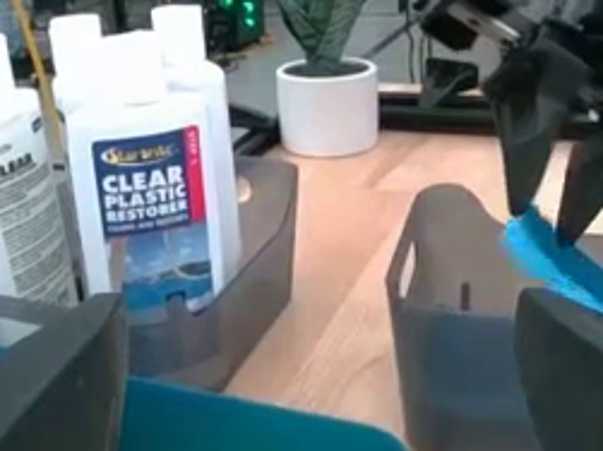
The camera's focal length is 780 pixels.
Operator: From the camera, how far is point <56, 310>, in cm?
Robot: 33.6 cm
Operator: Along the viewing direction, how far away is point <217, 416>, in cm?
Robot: 28.6 cm
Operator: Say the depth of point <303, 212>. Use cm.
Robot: 61.1 cm
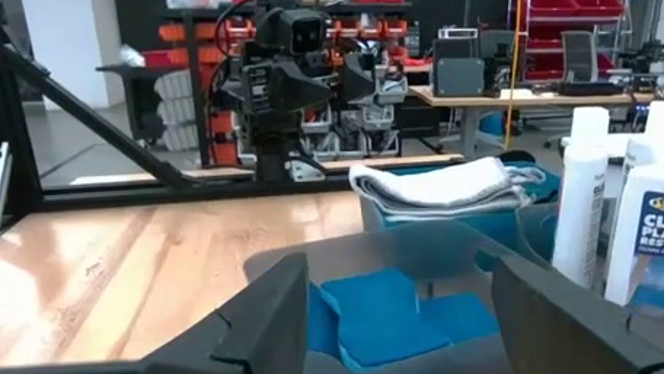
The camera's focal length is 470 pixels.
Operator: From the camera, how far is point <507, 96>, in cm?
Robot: 233.7 cm
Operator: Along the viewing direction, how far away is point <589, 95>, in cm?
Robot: 234.1 cm
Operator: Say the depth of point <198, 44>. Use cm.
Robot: 259.7 cm
